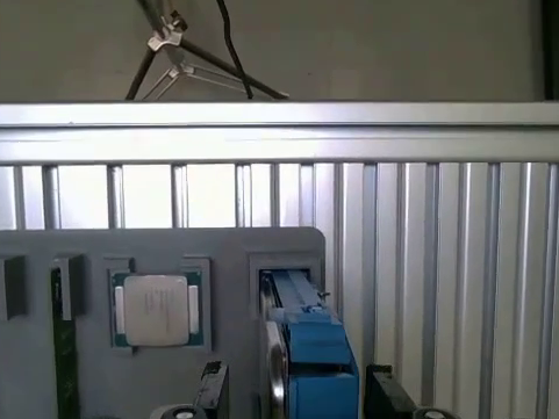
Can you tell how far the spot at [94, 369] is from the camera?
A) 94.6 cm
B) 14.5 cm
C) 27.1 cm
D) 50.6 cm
C)
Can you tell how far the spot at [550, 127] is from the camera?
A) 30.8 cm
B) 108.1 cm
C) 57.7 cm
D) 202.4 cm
A)
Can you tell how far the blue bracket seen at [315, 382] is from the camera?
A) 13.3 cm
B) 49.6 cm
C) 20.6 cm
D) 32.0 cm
A)
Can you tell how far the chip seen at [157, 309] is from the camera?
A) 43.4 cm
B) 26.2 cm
B)
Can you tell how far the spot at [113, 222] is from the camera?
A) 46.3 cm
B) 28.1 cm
B)
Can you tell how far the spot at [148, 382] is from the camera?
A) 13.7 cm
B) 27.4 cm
B)
